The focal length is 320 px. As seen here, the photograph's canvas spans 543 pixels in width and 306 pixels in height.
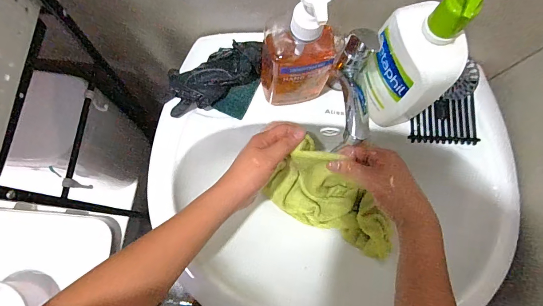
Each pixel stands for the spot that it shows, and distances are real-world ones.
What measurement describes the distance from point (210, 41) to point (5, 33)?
0.24 metres

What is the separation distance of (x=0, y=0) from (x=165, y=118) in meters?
0.21

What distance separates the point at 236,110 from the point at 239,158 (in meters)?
0.10

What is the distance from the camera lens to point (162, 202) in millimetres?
407

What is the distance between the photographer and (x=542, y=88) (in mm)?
446

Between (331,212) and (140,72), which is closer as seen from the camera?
(331,212)

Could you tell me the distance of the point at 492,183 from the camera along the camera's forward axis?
1.400 ft

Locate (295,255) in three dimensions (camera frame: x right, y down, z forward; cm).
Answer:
(3.3, 15.1, 47.6)

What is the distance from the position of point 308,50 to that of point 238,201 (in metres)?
0.19

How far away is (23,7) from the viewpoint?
1.136ft

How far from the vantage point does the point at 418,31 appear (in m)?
0.32

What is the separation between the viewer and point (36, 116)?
1.663 ft

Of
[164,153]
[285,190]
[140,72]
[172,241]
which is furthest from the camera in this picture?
[140,72]

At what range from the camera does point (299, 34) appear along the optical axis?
0.30m

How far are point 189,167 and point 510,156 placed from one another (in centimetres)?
42.7

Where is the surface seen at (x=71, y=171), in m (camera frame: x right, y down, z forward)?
(-0.301, 0.028, 0.458)

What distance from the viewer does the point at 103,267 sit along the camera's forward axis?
0.918 ft

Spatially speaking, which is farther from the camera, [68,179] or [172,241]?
[68,179]

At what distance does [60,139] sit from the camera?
1.823ft

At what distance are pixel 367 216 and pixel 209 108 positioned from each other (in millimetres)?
276

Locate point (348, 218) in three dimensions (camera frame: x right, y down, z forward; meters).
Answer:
(0.114, 0.099, 0.492)

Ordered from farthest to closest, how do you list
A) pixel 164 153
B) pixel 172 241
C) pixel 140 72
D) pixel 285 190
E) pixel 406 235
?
pixel 140 72
pixel 285 190
pixel 164 153
pixel 406 235
pixel 172 241

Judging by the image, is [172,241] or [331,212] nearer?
[172,241]
